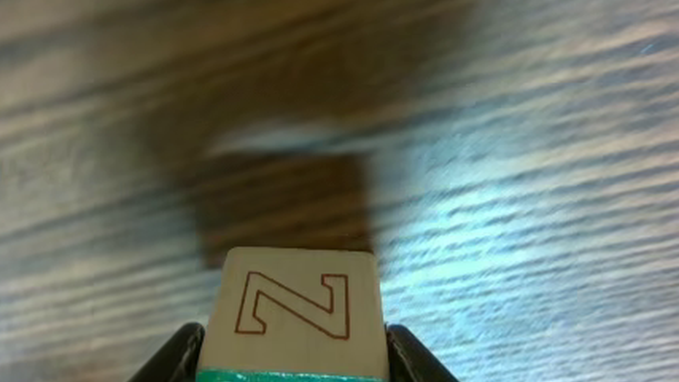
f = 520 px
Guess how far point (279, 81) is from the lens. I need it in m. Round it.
About 0.09 meters from the camera.
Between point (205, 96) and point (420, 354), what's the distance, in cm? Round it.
It's about 5 centimeters.
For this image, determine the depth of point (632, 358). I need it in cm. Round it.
The depth is 12 centimeters.
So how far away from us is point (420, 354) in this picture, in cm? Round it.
It's roughly 8 centimeters from the lens.
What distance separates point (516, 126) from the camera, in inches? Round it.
Around 4 inches.
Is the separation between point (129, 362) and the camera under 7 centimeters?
no
